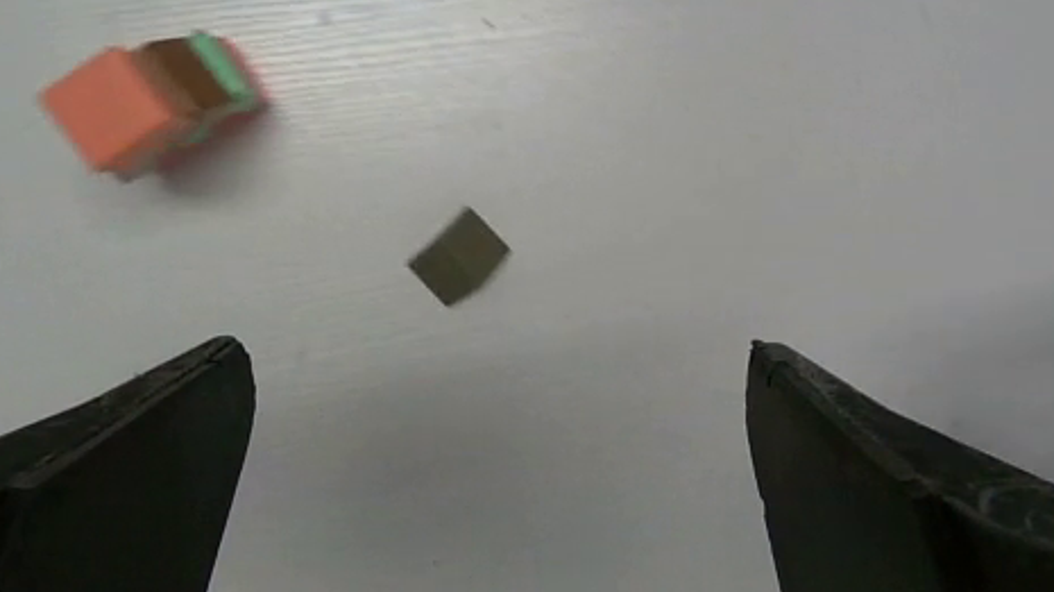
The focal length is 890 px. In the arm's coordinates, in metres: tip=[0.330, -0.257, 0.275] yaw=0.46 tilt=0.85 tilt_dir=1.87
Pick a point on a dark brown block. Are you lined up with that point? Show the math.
Dark brown block: at (465, 252)
Spot straight below the gripper: (419, 271)
Error right in the picture ~ 0.021 m
Error up in the picture ~ 0.009 m
Picture right, in the arm's axes = (cos(yaw), sin(yaw)) = (cos(0.46), sin(0.46)) = (0.896, 0.444)
Picture up, in the arm's axes = (-sin(yaw), cos(yaw)) = (-0.444, 0.896)
Move = error right * picture right + error up * picture up = 0.021 * (0.896, 0.444) + 0.009 * (-0.444, 0.896) = (0.015, 0.017) m
New position = tip + move = (0.330, -0.257) + (0.015, 0.017) = (0.345, -0.240) m
Distance to move = sqrt(0.015**2 + 0.017**2) = 0.023 m
Lined up (within 0.02 m)? 0.023 >= 0.02, so no
